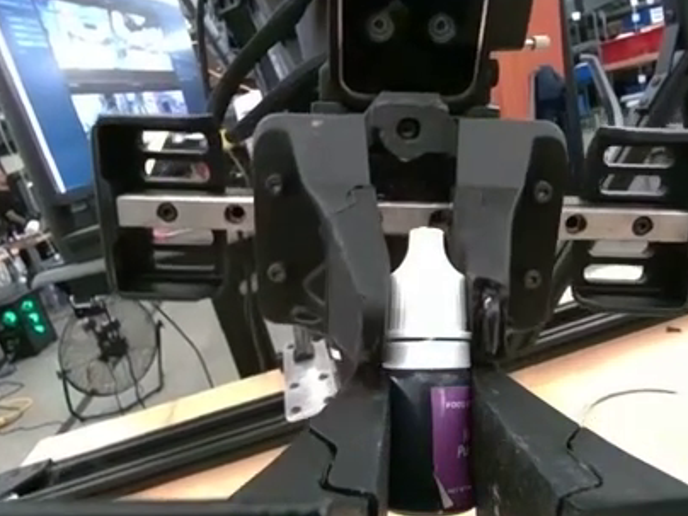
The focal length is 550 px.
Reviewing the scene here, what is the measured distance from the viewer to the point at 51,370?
3.851m

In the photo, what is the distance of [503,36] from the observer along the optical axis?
176 mm

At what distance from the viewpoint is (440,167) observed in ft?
0.556

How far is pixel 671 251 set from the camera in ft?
0.551

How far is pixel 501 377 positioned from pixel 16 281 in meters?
5.197

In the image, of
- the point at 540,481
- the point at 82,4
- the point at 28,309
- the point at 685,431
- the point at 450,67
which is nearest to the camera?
the point at 540,481

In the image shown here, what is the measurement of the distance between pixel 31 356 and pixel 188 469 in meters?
4.571

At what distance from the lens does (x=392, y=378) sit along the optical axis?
0.094 meters

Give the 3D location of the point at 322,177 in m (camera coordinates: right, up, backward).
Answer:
(-0.005, 0.020, -0.138)

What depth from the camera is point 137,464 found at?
49.1 centimetres

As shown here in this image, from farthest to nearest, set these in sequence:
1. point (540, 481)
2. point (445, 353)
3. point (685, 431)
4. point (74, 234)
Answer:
point (74, 234)
point (685, 431)
point (445, 353)
point (540, 481)

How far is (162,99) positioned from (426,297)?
4.289ft

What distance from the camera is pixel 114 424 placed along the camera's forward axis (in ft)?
2.049

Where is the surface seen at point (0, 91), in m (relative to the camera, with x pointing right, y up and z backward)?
(-0.532, 0.259, -0.883)

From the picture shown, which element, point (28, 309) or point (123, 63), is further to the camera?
point (28, 309)

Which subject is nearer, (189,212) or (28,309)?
(189,212)

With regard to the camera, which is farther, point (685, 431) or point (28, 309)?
point (28, 309)

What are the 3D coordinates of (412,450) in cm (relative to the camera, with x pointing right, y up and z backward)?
(1.1, -3.1, -8.8)

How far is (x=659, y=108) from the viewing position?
0.482 metres

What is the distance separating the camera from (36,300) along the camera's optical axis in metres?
4.510

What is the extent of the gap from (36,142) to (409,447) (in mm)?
991

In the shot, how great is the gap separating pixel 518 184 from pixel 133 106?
1173 millimetres

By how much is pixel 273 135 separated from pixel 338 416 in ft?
0.303
